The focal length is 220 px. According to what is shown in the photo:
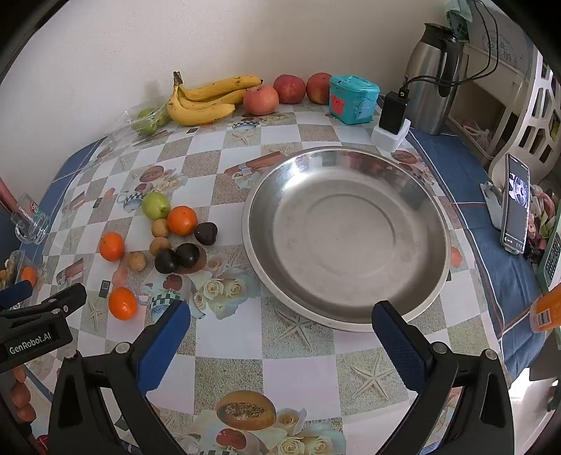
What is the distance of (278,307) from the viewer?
200 mm

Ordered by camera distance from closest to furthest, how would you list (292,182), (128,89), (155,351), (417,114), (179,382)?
(155,351) → (179,382) → (292,182) → (417,114) → (128,89)

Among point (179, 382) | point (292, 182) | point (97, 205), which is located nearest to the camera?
point (179, 382)

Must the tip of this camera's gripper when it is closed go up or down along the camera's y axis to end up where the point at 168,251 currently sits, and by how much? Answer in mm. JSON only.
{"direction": "up", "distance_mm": 25}

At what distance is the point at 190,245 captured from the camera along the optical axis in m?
0.22

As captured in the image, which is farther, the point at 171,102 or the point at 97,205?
the point at 171,102

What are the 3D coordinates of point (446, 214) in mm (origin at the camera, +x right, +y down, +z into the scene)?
(242, -38, 241)

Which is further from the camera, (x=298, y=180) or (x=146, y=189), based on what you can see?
(x=146, y=189)

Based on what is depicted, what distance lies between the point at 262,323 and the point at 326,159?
21.7cm

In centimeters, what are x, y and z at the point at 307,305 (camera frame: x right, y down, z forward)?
(2.4, 5.5, 17.6)

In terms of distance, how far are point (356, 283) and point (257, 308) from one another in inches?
3.99

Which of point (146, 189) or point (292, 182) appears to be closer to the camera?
point (292, 182)

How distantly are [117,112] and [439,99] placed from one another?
2.775 feet

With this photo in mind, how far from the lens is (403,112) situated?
25.1cm

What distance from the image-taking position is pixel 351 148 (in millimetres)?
265

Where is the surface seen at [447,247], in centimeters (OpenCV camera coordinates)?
(18.1, 0.8, 18.1)

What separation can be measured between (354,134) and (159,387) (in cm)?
46.6

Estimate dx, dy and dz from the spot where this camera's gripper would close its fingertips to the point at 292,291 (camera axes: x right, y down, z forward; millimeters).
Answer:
(11, 10, 64)

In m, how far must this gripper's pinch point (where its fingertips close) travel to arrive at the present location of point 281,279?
0.07

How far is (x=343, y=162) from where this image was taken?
272mm

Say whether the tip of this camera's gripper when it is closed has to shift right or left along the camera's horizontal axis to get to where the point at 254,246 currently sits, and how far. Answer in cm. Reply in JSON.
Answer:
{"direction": "left", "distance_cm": 2.5}

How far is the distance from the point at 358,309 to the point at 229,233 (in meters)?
0.16

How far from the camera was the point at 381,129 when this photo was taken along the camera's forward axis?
303mm

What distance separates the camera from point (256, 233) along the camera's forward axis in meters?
0.21

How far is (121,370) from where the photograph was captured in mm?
49

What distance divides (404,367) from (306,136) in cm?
35.3

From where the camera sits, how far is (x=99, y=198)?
30.6 cm
